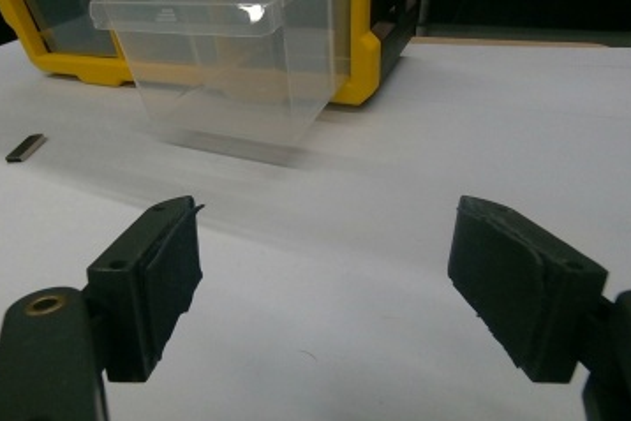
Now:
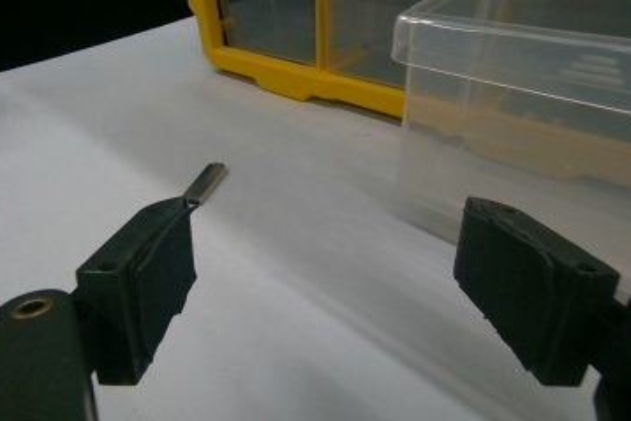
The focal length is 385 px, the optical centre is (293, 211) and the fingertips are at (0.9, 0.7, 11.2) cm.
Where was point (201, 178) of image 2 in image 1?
[23, 145]
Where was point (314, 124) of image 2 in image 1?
[124, 100]
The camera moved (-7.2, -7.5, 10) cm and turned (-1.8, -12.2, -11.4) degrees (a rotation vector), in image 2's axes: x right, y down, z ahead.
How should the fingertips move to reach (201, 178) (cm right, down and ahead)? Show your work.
Same point in image 1: (23, 145)
Lens distortion: small
With the camera's turn undone = (23, 145) rotated by (1.8, 12.2, 11.4) degrees = (146, 101)
Parallax in y = 101 - 178 = -77 px
Pixels from centre = 101 - 211 = -110 px
Depth = (focal length * move down - pixels from centre * move ahead) / parallax = (385 * (-7.5) - (-110) * 10) / (-77) = (-2887.5 - (-1100)) / (-77) = -1787.5 / (-77) = 23.2 cm
Right of the camera = (x - centre x) * depth / focal length = (201 - 293) * 23.2 / 385 = -5.5 cm
Down from the camera = (y - centre y) * depth / focal length = (178 - 211) * 23.2 / 385 = -2.0 cm
Offset = (right, down, depth) - fingertips = (-5.5, -2.0, 23.2) - (0.9, 0.7, 11.2) = (-6.4, -2.7, 12.0) cm
Between the fingers? no
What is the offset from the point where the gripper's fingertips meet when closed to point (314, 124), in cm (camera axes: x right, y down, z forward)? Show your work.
Same point in image 1: (124, 100)
Lens distortion: small
With the camera's turn undone = (124, 100) rotated by (1.8, 12.2, 11.4) degrees = (237, 72)
Parallax in x = 237 - 314 = -77 px
Pixels from centre = 237 - 293 = -56 px
Depth = (focal length * move right - pixels from centre * move ahead) / parallax = (385 * (-7.2) - (-56) * 10) / (-77) = (-2772 - (-560)) / (-77) = -2212 / (-77) = 28.7 cm
Right of the camera = (x - centre x) * depth / focal length = (314 - 293) * 28.7 / 385 = 1.6 cm
Down from the camera = (y - centre y) * depth / focal length = (124 - 211) * 28.7 / 385 = -6.5 cm
Offset = (right, down, depth) - fingertips = (1.6, -6.5, 28.7) - (0.9, 0.7, 11.2) = (0.7, -7.2, 17.5) cm
Between the fingers? no
